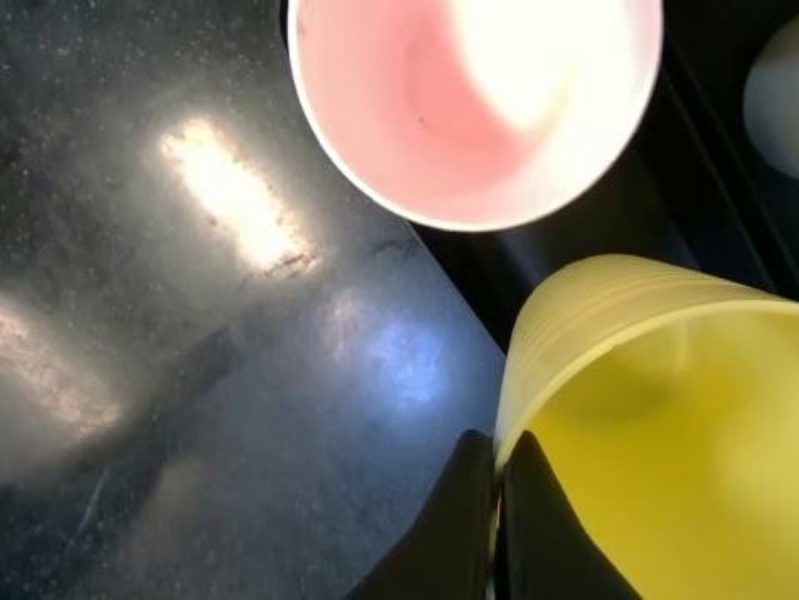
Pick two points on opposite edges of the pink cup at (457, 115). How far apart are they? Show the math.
Actual size ≈ 6.8 cm
Edge pixels: (307, 115), (640, 115)
Size in pixels = 640 − 307 = 333 px
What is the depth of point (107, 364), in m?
0.216
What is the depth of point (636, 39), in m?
0.107
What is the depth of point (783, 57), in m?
0.159
